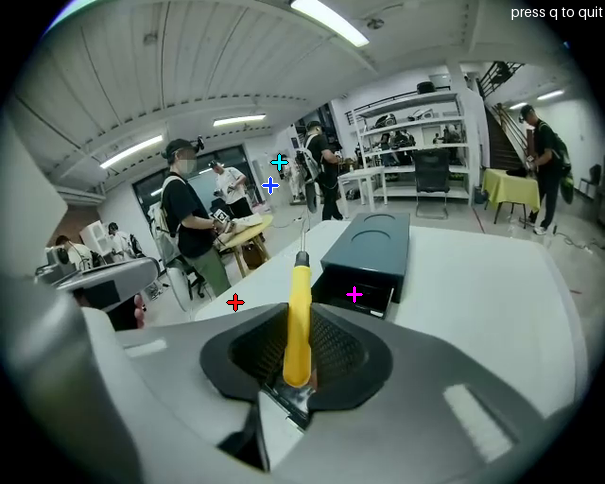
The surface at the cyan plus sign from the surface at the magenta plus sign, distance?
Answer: 5.05 m.
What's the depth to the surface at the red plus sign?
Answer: 0.35 m.
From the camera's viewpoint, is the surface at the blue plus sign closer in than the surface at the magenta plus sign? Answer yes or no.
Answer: No.
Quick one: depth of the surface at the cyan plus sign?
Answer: 4.49 m.
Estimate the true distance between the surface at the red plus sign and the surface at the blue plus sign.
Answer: 4.51 m.
